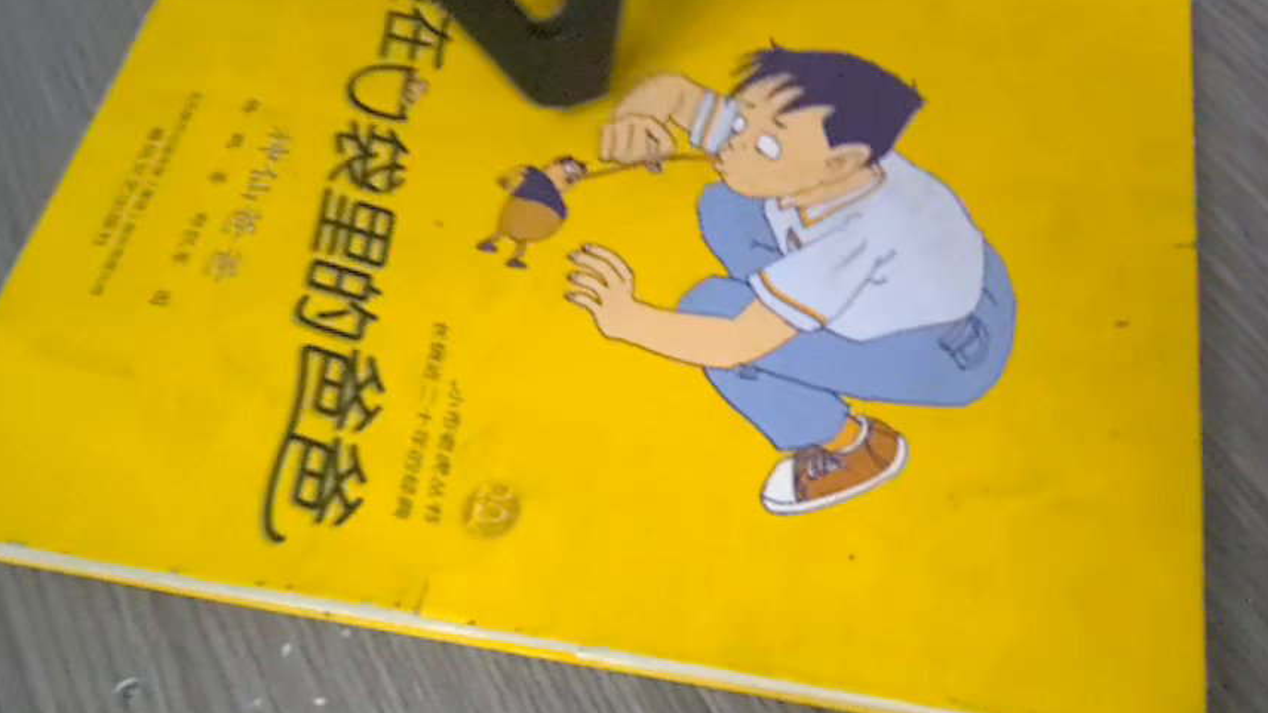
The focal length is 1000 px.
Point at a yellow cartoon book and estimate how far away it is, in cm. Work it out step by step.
Position in the image: (705, 378)
Edge pixels: (64, 179), (1197, 368)
Span in pixels = √((1197 - 64)² + (368 - 179)²) = 1149 px
Physical span ≈ 21.6 cm
Distance from the camera = focal length × physical span / span in pixels = 1000 × 21.6 / 1149 = 18.8 cm
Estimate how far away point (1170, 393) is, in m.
0.165
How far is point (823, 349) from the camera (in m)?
0.172
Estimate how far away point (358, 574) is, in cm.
16.3
